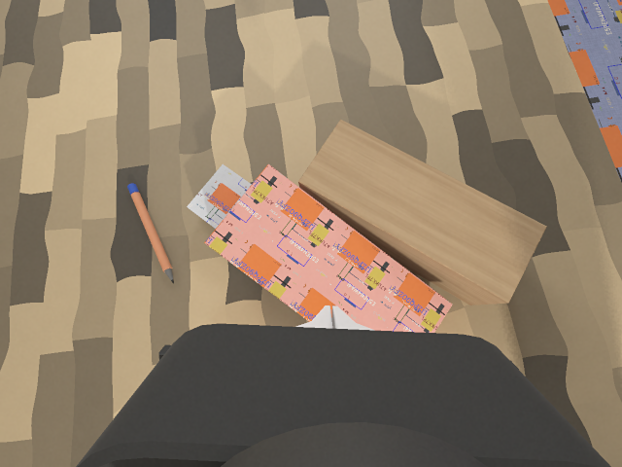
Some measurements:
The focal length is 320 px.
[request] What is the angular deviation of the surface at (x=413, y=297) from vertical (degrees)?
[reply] 78
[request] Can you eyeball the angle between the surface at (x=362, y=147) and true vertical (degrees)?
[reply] 90
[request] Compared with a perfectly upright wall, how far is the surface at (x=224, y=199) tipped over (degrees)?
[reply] 90
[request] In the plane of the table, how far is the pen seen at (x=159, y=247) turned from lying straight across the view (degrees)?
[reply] 61
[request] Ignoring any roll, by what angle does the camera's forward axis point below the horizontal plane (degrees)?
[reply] 76
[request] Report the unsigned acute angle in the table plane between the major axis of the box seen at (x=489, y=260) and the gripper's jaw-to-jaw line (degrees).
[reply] 30
